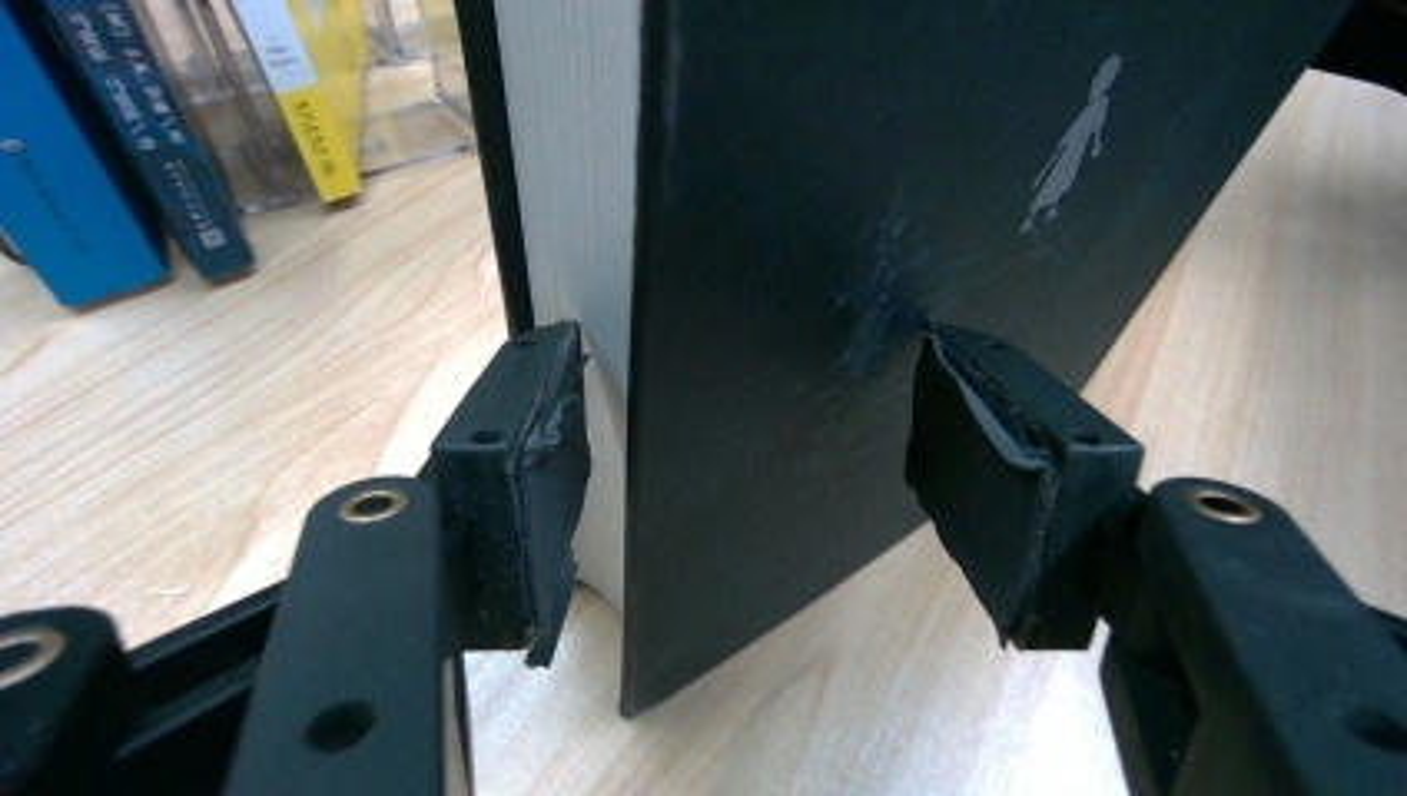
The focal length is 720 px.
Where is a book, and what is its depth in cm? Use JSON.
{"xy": [81, 223], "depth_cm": 20.0}
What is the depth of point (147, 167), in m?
0.194
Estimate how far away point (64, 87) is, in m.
0.184
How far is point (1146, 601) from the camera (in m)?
0.069
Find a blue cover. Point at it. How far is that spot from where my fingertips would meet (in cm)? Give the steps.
Where the fingertips would meet: at (767, 411), depth ≈ 11.2 cm
Blue cover: at (147, 97), depth ≈ 18.5 cm
Ahead = object depth - fingertip depth = 18.5 - 11.2 = 7.3 cm
Right of the fingertips ≈ -15.4 cm
Down from the fingertips ≈ -8.0 cm
Total distance = √(ahead² + right² + down²) = √(7.3² + (-15.4)² + (-8.0)²) = 18.8 cm
